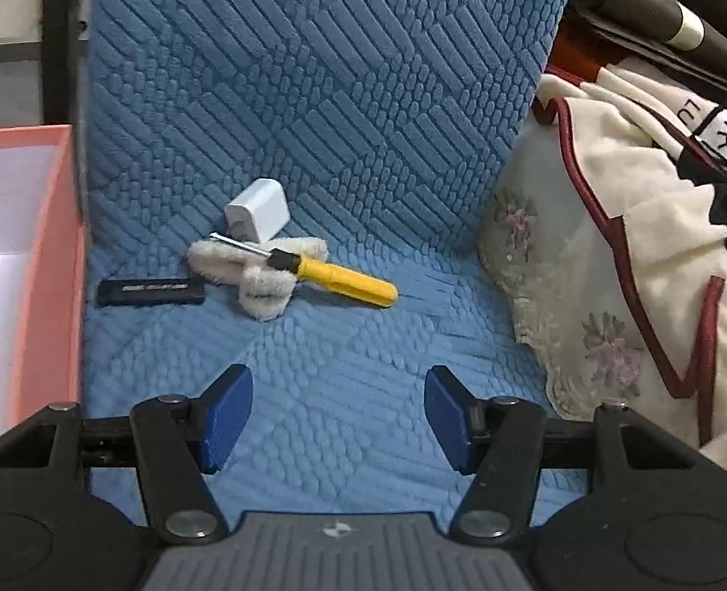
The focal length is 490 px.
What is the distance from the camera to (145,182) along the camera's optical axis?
33.7 cm

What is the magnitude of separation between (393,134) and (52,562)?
0.388m

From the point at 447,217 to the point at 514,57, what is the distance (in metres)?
0.164

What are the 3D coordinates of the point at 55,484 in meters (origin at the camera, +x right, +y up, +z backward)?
(-0.047, -0.030, -0.062)

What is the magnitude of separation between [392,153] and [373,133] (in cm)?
2.7

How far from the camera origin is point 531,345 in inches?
16.79

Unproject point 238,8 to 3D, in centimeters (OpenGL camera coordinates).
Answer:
(-8.1, 18.8, -28.1)

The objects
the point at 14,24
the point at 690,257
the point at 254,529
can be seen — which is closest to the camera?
the point at 254,529

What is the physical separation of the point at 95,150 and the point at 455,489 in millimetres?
344

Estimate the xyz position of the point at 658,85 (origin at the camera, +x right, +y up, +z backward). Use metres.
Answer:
(0.310, 0.211, -0.417)

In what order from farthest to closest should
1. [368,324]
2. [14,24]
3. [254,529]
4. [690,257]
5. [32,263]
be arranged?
1. [368,324]
2. [690,257]
3. [14,24]
4. [32,263]
5. [254,529]

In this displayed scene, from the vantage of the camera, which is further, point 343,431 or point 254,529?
point 343,431

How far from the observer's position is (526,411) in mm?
99

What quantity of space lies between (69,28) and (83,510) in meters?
0.327

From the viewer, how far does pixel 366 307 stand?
419 mm

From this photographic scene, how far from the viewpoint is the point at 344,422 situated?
33.7 cm

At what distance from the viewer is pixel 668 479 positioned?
0.216ft

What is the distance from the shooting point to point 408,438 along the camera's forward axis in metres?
0.341

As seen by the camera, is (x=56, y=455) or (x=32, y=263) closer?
(x=56, y=455)

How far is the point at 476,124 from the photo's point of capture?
40.2 centimetres

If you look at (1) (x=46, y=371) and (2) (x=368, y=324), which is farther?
(2) (x=368, y=324)

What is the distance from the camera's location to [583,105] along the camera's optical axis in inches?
15.51

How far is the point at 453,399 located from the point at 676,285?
0.943ft
